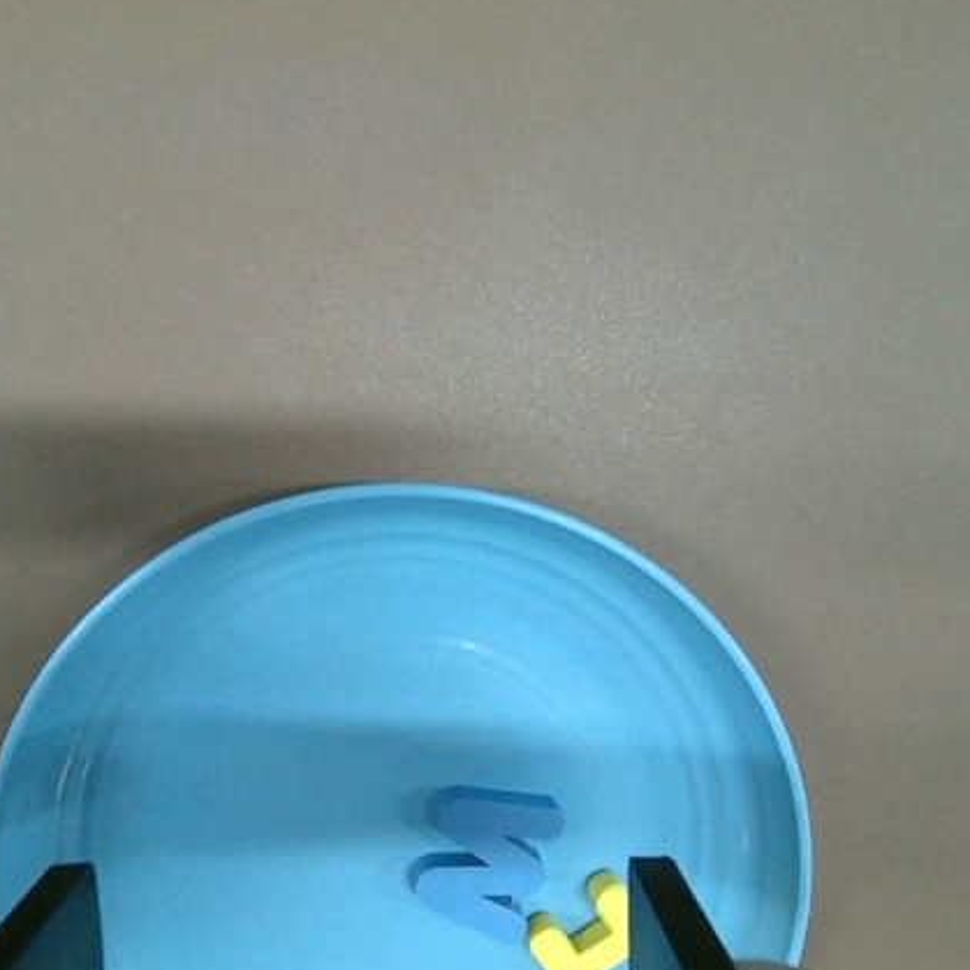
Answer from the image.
Prompt: From the camera's view, to sweep the yellow h-like letter away from the gripper, do you sweep to the left?
Response: no

Prompt: If the yellow h-like letter switched sides relative to the gripper, would it end up on the camera's left?
Response: yes

